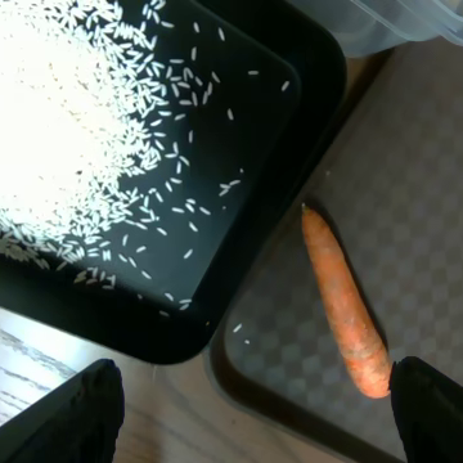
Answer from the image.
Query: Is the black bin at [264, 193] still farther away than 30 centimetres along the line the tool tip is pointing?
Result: No.
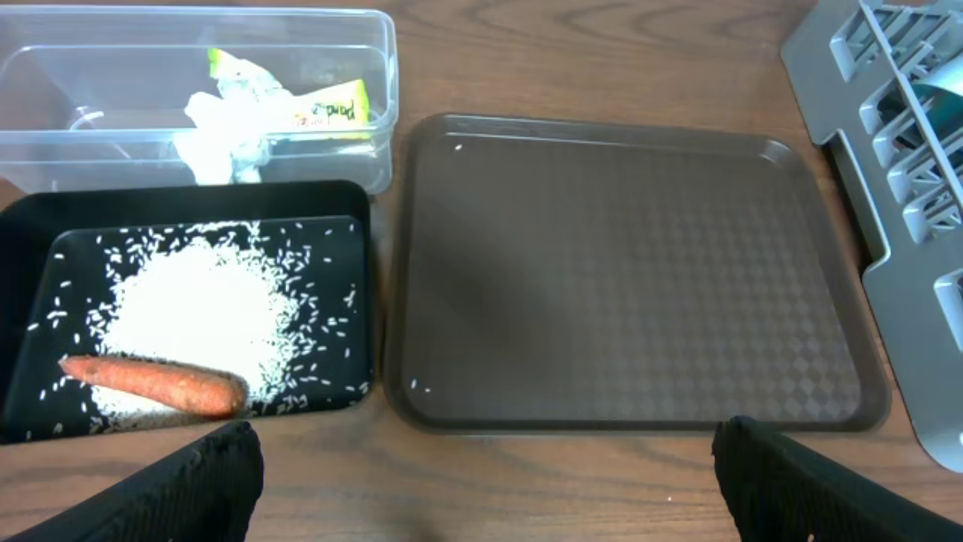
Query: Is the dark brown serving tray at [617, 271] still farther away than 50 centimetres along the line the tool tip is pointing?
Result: No.
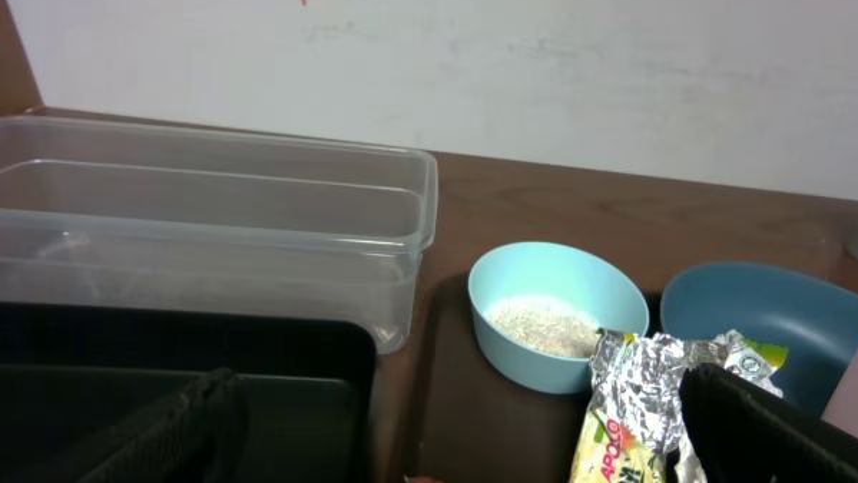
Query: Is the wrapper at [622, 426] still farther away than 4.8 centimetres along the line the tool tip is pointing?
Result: Yes.
